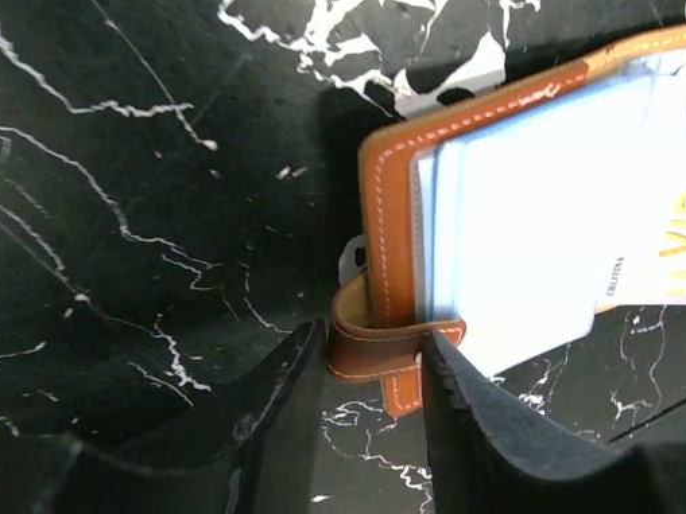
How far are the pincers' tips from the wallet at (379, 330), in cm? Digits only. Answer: 1.1
